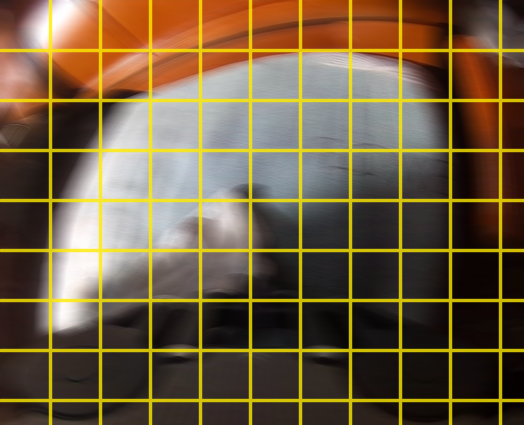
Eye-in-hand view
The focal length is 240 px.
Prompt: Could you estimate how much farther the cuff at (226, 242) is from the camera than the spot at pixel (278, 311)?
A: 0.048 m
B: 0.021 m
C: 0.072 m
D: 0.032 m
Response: C

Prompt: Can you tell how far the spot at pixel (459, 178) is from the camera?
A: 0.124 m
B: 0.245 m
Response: A

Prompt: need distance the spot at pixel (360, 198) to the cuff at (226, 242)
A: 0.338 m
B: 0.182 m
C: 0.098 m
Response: C

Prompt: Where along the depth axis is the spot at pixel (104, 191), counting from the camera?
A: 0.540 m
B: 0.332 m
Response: B

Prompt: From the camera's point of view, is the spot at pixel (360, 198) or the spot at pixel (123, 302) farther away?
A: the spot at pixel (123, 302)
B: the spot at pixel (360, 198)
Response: A

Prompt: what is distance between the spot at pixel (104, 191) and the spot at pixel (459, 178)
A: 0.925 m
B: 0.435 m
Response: B

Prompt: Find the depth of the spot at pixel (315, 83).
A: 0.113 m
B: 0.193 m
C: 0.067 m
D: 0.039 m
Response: B

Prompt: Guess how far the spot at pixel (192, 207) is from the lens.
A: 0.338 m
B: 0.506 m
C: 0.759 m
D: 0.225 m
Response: D

